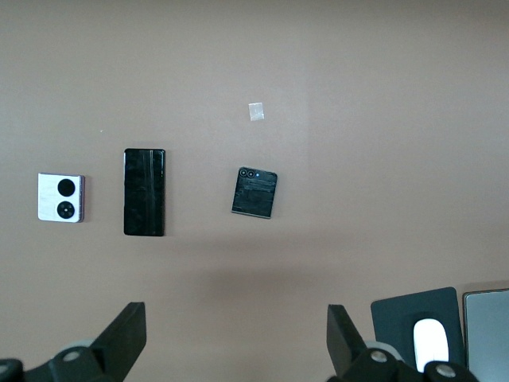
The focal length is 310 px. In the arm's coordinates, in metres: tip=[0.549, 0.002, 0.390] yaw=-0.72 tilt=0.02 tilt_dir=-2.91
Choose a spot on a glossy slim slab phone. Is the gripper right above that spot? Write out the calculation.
Glossy slim slab phone: pixel (144, 163)
Spot straight below the gripper: (254, 206)
Error right in the image: about -0.192 m
Error up in the image: about 0.081 m
Image right, in the arm's axes = (cos(yaw), sin(yaw)) = (cos(-0.72), sin(-0.72)) = (0.752, -0.659)
Image up, in the arm's axes = (-sin(yaw), cos(yaw)) = (0.659, 0.752)
Move = error right * image right + error up * image up = -0.192 * (0.752, -0.659) + 0.081 * (0.659, 0.752) = (-0.091, 0.187) m
New position = tip + move = (0.549, 0.002) + (-0.091, 0.187) = (0.458, 0.189) m
Distance to move = sqrt((-0.091)^2 + 0.187^2) = 0.208 m
Lined up (within 0.02 m)? 0.208 >= 0.02, so no
